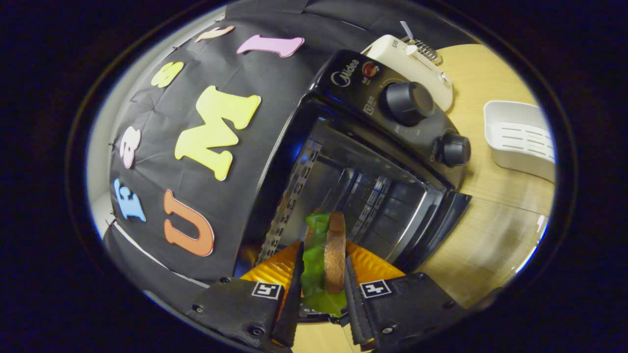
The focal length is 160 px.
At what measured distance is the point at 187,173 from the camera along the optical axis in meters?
0.473

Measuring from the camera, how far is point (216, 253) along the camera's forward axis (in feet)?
1.734

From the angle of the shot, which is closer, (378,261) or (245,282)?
(245,282)

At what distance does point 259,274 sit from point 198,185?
586mm

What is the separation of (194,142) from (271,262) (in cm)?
62.5

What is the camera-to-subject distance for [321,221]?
0.420 feet

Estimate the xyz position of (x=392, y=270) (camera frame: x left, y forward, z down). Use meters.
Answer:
(-0.050, 0.078, 0.068)

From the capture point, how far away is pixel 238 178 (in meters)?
0.504

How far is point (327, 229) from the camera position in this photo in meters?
0.122

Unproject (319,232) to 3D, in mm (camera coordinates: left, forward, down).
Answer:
(-3, 122, 48)

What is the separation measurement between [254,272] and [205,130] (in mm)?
615

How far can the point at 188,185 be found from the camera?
47.8 centimetres

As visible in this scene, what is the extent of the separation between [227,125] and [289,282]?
1.911 feet

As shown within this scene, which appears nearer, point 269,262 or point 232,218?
point 269,262

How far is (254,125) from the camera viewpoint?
1.572 ft

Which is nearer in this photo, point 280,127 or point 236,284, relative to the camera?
point 236,284

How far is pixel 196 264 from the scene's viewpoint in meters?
0.518

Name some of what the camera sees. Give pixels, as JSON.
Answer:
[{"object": "toaster", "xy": [417, 56]}, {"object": "electric oven", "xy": [392, 122]}]
